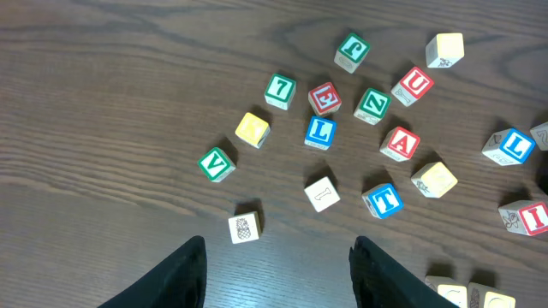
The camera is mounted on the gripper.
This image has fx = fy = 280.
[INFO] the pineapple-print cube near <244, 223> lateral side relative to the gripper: Left.
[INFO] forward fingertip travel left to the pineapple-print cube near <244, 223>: 17.7 cm.
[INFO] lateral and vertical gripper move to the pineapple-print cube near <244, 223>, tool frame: 3.5 cm left, 13.6 cm down.
